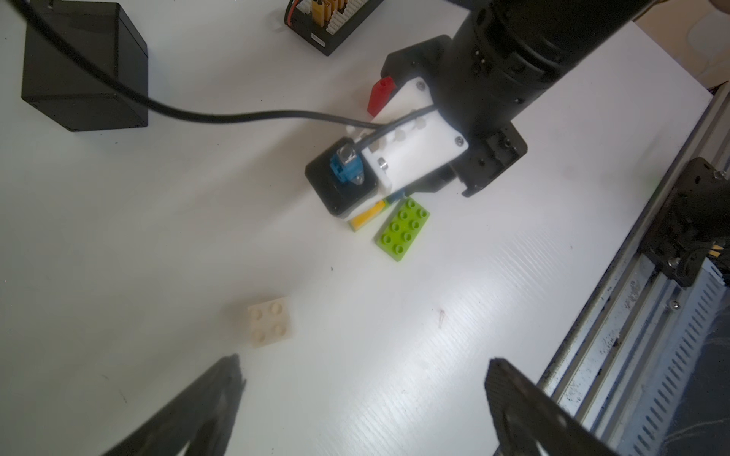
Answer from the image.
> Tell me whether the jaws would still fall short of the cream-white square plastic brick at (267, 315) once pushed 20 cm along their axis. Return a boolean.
False
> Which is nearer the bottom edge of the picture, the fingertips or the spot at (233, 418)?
The spot at (233, 418)
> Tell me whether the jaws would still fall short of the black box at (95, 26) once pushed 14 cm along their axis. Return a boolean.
True
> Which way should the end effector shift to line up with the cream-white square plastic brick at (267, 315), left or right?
left
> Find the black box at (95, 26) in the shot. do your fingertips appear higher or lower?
Lower
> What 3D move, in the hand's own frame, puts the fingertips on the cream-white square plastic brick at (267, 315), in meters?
0.08 to the left, 0.06 down, 0.09 forward
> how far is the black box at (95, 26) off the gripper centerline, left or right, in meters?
0.24 to the left
